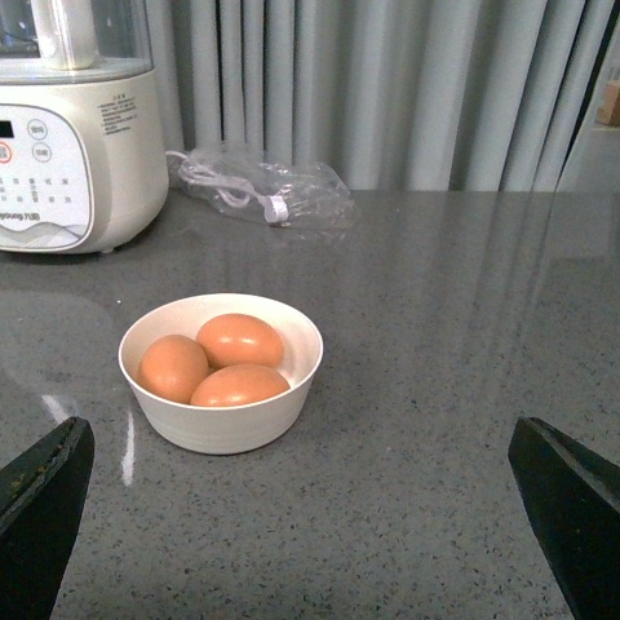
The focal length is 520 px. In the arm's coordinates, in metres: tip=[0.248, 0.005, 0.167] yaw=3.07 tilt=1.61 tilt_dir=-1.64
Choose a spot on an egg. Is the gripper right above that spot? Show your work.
Egg: pixel (173, 368)
Going straight down, the gripper lands: below the image
Error right in the image ≈ -0.055 m
Error up in the image ≈ 0.170 m
Image right, in the arm's axes = (cos(yaw), sin(yaw)) = (cos(3.07), sin(3.07)) = (-0.997, 0.072)
Image up, in the arm's axes = (-sin(yaw), cos(yaw)) = (-0.072, -0.997)
Move = error right × image right + error up × image up = -0.055 × (-0.997, 0.072) + 0.170 × (-0.072, -0.997) = (0.043, -0.173) m
Goal = tip + move = (0.248, 0.005) + (0.043, -0.173) = (0.291, -0.168) m
Distance to move = √(0.043² + (-0.173)²) = 0.178 m
Lined up (within 0.02 m)? 0.178 ≥ 0.02, so no
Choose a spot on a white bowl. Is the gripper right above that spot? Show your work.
White bowl: pixel (247, 426)
Going straight down, the gripper lands: below the image
Error right in the image ≈ -0.014 m
Error up in the image ≈ 0.134 m
Image right, in the arm's axes = (cos(yaw), sin(yaw)) = (cos(3.07), sin(3.07)) = (-0.997, 0.072)
Image up, in the arm's axes = (-sin(yaw), cos(yaw)) = (-0.072, -0.997)
Move = error right × image right + error up × image up = -0.014 × (-0.997, 0.072) + 0.134 × (-0.072, -0.997) = (0.004, -0.135) m
Goal = tip + move = (0.248, 0.005) + (0.004, -0.135) = (0.252, -0.130) m
Distance to move = √(0.004² + (-0.135)²) = 0.135 m
Lined up (within 0.02 m)? 0.135 ≥ 0.02, so no
